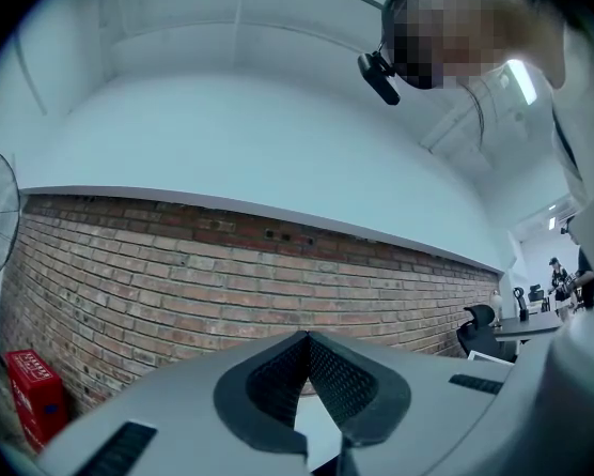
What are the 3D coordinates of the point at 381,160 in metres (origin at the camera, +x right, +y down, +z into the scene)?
(0.608, -0.577, 1.035)

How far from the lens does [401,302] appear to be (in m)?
0.773

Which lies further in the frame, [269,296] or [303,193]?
[303,193]

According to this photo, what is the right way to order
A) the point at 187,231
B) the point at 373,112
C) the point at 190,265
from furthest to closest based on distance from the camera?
the point at 373,112, the point at 187,231, the point at 190,265

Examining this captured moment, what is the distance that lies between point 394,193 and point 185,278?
1.225 m

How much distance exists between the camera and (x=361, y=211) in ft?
2.513

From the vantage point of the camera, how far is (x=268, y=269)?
685mm

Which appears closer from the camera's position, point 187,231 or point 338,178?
point 187,231

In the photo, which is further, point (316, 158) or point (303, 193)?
point (316, 158)

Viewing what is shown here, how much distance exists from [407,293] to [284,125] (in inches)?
50.13

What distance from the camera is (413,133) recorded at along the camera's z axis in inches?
64.78

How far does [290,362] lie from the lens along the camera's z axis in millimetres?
80

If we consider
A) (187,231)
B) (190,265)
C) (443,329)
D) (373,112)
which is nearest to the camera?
(190,265)

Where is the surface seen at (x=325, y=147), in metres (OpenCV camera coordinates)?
(0.162, -0.553, 0.903)

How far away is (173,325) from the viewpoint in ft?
1.646

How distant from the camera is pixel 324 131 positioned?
0.980 m

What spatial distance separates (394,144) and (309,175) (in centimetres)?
111.0

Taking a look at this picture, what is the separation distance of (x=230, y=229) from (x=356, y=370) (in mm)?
744

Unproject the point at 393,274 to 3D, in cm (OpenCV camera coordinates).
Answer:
(56.9, 21.0, 83.5)

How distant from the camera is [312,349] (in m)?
0.091

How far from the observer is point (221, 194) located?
61.6cm

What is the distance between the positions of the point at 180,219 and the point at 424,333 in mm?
1501

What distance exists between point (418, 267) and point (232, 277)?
3.694 feet
